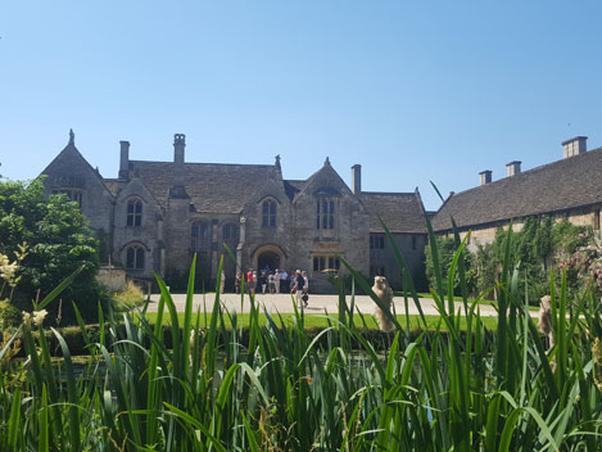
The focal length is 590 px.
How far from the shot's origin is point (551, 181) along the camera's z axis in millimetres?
32573

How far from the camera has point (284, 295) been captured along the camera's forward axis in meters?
31.1

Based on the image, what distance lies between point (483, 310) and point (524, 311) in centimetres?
2348

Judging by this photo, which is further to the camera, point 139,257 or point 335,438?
point 139,257

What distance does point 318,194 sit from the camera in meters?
39.6

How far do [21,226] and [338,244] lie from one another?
2548cm

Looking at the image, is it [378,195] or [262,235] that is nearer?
[262,235]

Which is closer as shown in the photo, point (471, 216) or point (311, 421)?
point (311, 421)

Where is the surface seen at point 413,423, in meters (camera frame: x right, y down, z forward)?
(0.39, 0.67, 1.99)

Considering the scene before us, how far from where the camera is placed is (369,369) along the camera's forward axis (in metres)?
3.00

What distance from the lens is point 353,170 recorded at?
44.7 m

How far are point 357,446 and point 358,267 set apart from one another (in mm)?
36965

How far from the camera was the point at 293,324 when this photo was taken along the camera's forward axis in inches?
110

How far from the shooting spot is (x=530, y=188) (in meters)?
34.1

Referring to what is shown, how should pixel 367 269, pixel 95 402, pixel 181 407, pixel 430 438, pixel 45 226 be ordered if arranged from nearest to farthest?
pixel 430 438 → pixel 181 407 → pixel 95 402 → pixel 45 226 → pixel 367 269

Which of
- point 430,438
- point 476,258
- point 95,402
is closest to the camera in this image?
point 430,438

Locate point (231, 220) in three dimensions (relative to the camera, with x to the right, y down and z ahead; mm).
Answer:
(-4738, -395, 40652)

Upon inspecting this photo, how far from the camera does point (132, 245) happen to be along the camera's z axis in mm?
37745

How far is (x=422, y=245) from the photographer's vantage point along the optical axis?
4262cm

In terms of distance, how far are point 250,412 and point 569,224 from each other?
92.7ft

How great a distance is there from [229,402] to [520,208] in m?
32.8

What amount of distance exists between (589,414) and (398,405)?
0.61m

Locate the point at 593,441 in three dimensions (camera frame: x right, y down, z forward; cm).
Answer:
(92, 68, 181)
